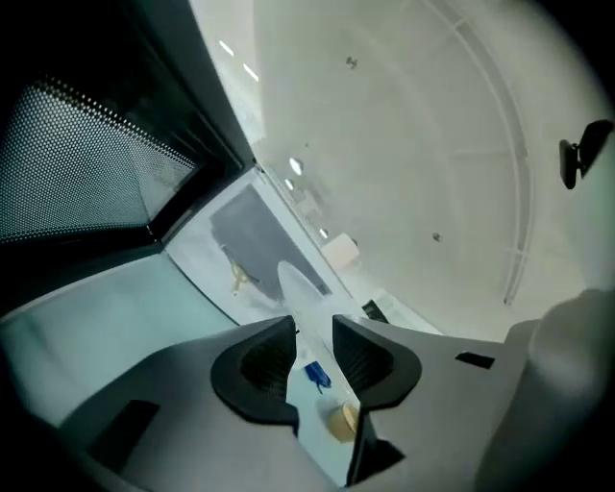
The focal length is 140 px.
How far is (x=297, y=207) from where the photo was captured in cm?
645.6
